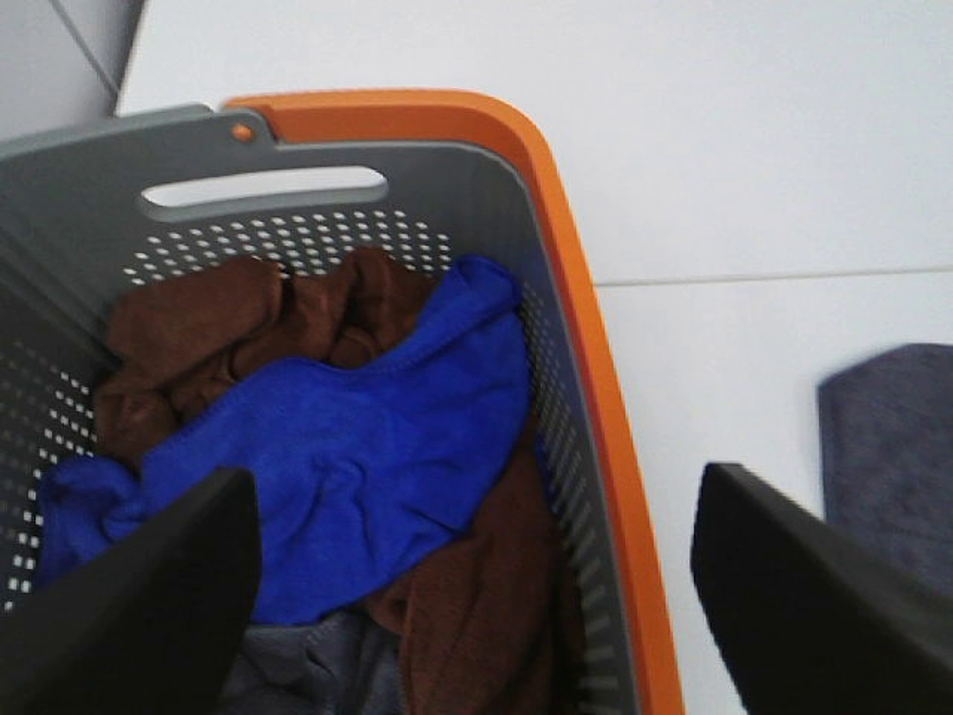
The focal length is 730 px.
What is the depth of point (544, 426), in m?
0.363
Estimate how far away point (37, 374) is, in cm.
35.9
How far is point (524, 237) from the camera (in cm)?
33.2
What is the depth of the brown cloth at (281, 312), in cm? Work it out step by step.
Actual size ≈ 17.5 cm
Opposite edges: (96, 397), (393, 261)
Size in pixels = √((393 - 96)² + (397 - 261)²) = 327 px
Depth = focal length · actual size / size in pixels = 730 · 17.5 / 327 = 39.1 cm
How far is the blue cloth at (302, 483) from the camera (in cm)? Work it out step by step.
Actual size ≈ 12.4 cm
Opposite edges: (249, 377), (360, 596)
Size in pixels = √((360 - 249)² + (596 - 377)²) = 246 px
Depth = focal length · actual size / size in pixels = 730 · 12.4 / 246 = 36.8 cm
